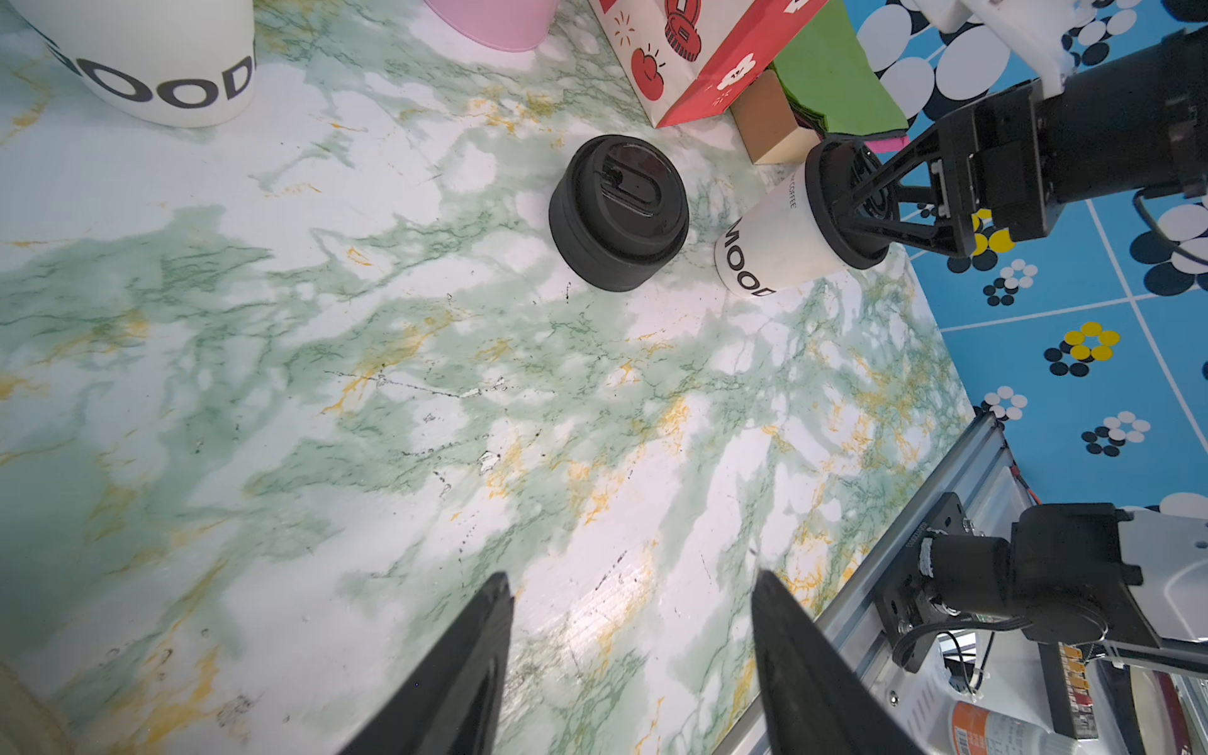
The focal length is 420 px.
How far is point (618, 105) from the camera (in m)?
0.356
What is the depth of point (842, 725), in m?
0.058
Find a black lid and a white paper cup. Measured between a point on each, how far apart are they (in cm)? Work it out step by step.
Black lid: at (618, 202), depth ~ 25.9 cm
White paper cup: at (774, 253), depth ~ 31.8 cm
Gap in the image plane ~ 11.6 cm
Depth gap = 31.8 - 25.9 = 5.9 cm
Total distance = sqrt(gap in the image plane**2 + depth gap**2) = sqrt(11.6**2 + 5.9**2) = 13.0 cm
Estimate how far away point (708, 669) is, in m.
0.266
